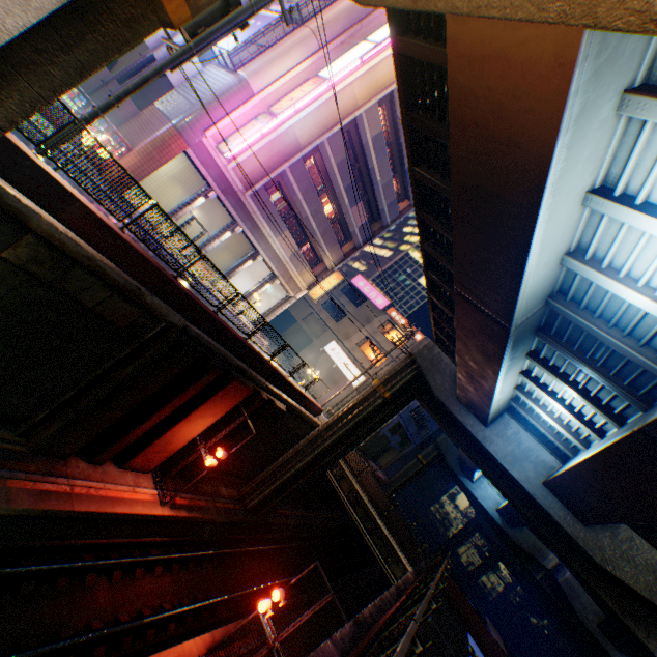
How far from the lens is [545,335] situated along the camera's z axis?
10271 mm

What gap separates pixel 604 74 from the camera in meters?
4.25

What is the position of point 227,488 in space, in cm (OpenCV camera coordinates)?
(-605, 957, 1989)

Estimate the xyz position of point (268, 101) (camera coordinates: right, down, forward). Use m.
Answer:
(-3.33, -12.71, 18.48)

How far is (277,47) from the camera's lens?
17.9 metres

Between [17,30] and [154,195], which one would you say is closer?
[17,30]

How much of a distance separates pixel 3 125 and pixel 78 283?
4874 mm

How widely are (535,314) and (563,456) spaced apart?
1053 cm

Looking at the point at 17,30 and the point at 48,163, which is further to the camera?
the point at 48,163

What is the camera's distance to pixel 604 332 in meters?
8.16

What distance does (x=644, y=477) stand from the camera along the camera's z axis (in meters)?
8.28

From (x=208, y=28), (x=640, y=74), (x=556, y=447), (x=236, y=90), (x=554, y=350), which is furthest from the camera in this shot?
(x=236, y=90)

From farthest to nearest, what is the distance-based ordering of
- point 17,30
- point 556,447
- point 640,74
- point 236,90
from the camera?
point 236,90 → point 556,447 → point 640,74 → point 17,30

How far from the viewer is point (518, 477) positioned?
15992mm

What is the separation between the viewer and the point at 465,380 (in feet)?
50.5

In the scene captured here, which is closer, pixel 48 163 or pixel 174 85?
pixel 48 163

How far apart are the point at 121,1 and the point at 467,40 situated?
5097 millimetres

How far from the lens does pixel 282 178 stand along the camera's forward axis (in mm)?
21647

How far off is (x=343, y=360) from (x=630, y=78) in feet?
105

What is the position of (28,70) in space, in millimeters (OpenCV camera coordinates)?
(-4363, -3745, 4820)

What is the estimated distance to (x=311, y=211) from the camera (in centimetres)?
2443

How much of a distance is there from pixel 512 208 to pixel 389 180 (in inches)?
887

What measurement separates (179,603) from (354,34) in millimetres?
29126
